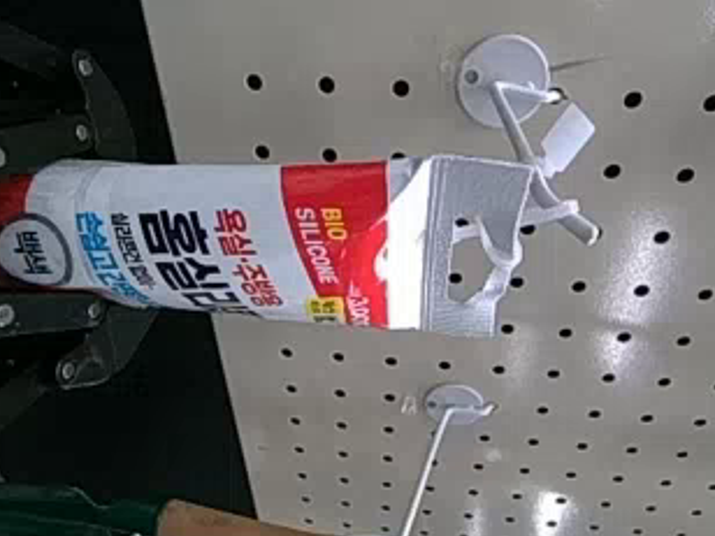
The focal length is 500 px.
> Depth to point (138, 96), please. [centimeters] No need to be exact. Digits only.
22
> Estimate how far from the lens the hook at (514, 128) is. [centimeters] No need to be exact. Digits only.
14
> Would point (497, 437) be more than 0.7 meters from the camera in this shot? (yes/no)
no
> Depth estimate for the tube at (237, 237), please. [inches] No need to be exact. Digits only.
4
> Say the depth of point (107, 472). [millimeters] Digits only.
425
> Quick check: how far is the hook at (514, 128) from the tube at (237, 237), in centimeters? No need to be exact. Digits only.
9
